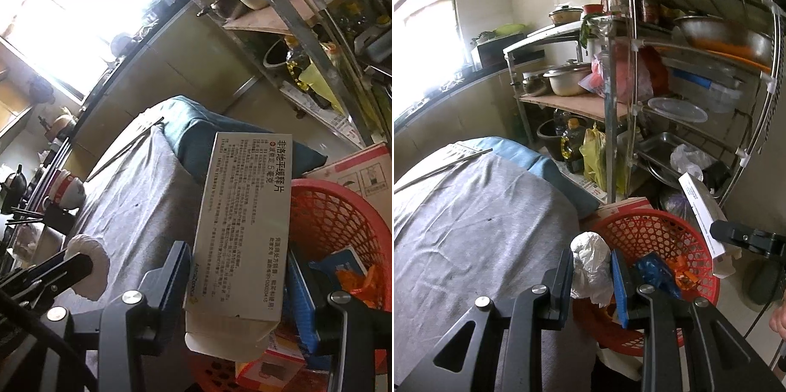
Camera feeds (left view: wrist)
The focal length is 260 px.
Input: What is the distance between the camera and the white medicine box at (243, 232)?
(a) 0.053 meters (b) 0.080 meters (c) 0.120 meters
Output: c
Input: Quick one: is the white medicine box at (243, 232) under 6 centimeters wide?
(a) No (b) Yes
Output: b
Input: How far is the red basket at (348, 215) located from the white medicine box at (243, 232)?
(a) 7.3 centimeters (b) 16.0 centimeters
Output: b
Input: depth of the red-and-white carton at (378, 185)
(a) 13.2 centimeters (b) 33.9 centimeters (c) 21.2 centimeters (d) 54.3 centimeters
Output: b
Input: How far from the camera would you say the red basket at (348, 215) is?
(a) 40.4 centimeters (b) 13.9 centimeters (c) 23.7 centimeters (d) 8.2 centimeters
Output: c
